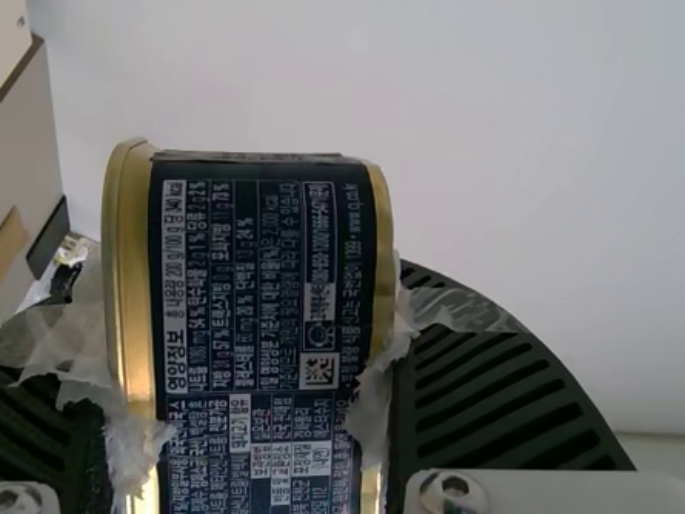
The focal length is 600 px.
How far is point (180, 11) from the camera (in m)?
0.731
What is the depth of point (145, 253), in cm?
9.4
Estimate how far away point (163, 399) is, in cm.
9.8
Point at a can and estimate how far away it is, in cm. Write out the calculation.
Pixel: (247, 262)
Edges: (118, 380), (361, 368)
Span in pixels = sqrt((361 - 118)^2 + (380 - 368)^2) = 243 px
True span: about 4.0 cm
Distance = focal length * true span / span in pixels = 600 * 4.0 / 243 = 9.9 cm
